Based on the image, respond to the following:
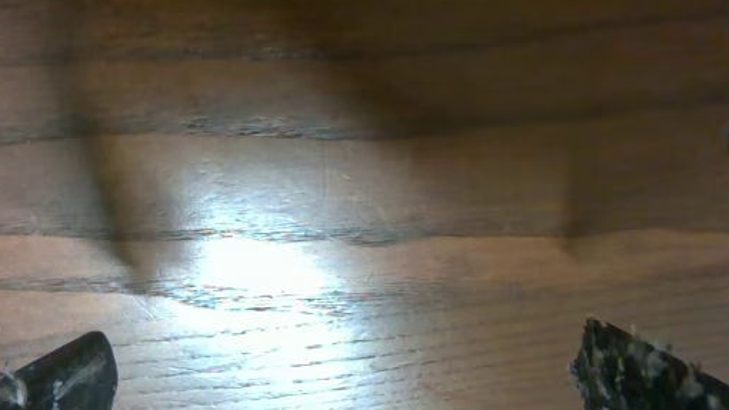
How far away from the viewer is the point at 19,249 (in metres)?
0.10

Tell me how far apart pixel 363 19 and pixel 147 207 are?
0.06 m

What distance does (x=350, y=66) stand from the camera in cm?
9.3

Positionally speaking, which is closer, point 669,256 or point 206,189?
point 206,189

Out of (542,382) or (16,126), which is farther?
(542,382)

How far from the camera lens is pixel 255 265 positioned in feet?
0.36

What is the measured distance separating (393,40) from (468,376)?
0.309ft

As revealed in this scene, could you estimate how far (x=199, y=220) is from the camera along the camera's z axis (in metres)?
0.10

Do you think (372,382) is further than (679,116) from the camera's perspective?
Yes

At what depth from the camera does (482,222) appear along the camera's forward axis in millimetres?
112

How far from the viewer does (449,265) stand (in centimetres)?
11.6

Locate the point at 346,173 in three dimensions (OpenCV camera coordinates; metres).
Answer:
(-0.004, -0.007, 0.103)

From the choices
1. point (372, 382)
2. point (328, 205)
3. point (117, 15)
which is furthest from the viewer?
point (372, 382)

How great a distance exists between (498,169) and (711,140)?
0.05m

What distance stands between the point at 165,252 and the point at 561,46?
0.10 meters

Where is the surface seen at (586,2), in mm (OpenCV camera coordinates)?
(44, -40, 94)

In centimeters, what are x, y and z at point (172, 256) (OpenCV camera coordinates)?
(-4.5, 1.2, 10.6)

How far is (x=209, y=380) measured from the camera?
0.403ft

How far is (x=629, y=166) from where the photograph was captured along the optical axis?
0.363ft

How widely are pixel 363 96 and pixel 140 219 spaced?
0.185 ft

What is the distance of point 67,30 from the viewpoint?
0.08m

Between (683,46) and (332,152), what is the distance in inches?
3.01

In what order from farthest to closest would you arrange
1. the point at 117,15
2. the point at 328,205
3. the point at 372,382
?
the point at 372,382
the point at 328,205
the point at 117,15
